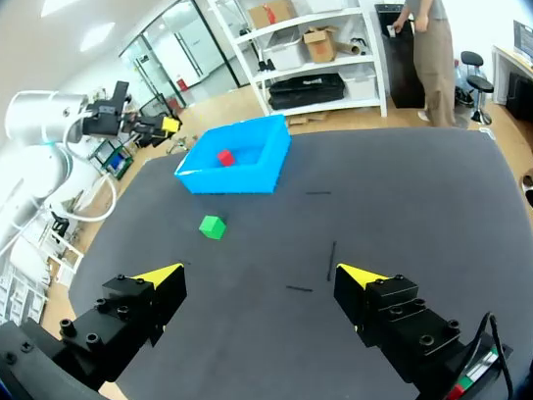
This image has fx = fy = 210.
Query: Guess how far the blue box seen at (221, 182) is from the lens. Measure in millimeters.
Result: 401 millimeters
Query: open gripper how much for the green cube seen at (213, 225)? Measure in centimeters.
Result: 4.6 centimeters
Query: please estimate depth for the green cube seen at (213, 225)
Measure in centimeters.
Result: 35.0 centimeters
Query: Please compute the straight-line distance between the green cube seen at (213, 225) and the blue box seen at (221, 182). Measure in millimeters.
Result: 92 millimeters
